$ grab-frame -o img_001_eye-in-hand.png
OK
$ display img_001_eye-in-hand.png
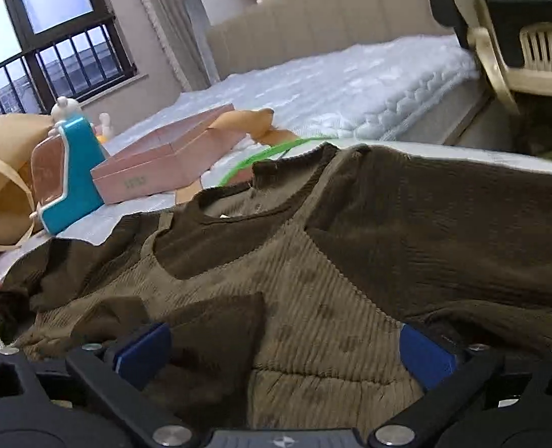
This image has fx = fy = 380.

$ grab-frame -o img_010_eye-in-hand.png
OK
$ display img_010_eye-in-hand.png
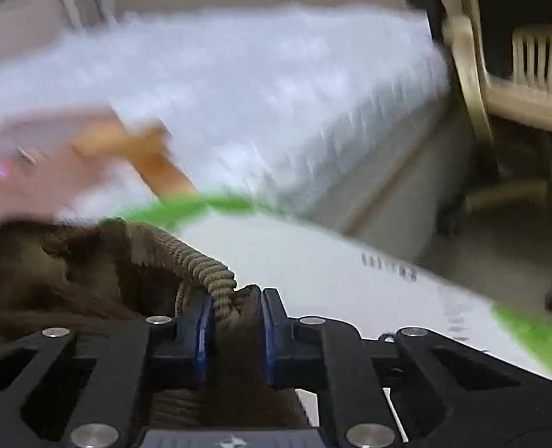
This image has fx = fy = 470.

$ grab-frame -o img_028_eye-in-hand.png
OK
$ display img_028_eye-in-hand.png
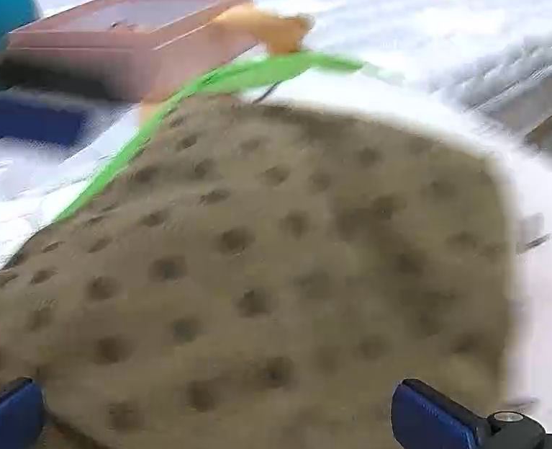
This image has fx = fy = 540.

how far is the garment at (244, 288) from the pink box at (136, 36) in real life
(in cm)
About 33.3 centimeters
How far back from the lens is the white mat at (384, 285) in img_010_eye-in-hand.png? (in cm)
About 29.6 centimeters
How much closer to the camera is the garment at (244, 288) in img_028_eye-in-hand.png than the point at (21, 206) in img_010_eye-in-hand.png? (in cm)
24.4 centimeters
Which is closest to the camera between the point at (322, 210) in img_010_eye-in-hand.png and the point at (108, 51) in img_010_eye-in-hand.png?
The point at (322, 210) in img_010_eye-in-hand.png
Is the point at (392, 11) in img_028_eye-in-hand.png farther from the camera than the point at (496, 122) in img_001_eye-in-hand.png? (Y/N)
N
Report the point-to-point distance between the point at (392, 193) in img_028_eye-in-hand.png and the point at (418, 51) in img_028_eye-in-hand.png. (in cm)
About 41.3 centimeters
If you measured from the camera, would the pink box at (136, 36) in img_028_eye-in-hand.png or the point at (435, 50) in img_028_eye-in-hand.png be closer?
The pink box at (136, 36) in img_028_eye-in-hand.png
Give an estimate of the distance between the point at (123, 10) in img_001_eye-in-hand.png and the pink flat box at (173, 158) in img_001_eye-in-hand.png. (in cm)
About 249.4 centimeters
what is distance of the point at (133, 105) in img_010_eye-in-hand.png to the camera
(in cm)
About 75.0 centimeters
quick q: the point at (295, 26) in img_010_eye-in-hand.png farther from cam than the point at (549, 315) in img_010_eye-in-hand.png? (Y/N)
Y
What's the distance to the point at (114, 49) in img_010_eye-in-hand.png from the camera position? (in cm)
About 121.8 centimeters
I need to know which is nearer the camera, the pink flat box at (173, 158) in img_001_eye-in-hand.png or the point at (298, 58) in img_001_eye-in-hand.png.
The pink flat box at (173, 158) in img_001_eye-in-hand.png
